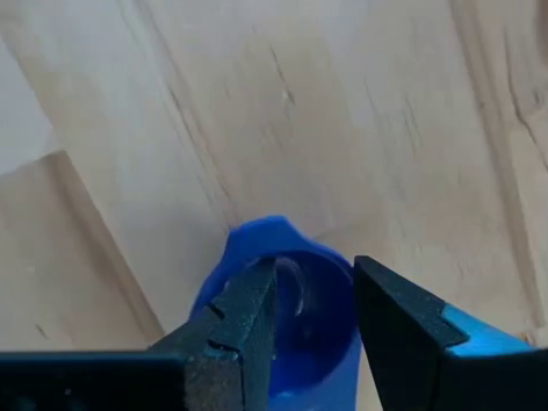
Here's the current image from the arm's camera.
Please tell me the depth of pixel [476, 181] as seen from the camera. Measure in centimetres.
12.0 cm
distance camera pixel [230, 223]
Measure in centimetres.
12.8 cm
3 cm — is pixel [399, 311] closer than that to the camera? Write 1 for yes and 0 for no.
0
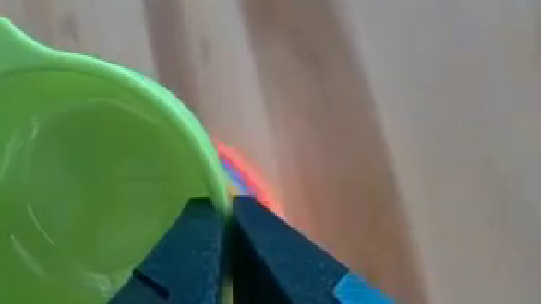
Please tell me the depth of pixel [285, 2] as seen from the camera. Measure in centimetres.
25.8 cm
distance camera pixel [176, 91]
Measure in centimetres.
26.2 cm
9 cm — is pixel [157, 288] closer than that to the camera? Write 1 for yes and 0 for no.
1
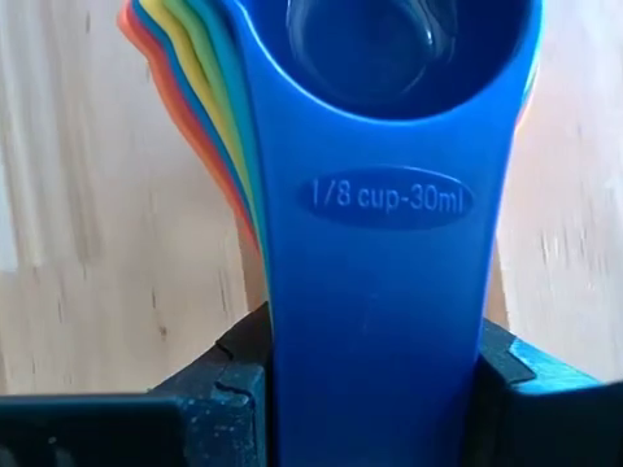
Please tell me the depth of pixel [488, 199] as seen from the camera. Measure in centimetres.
6.4 cm
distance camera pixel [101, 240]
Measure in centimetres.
14.7 cm
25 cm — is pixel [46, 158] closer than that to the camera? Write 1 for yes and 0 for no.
1
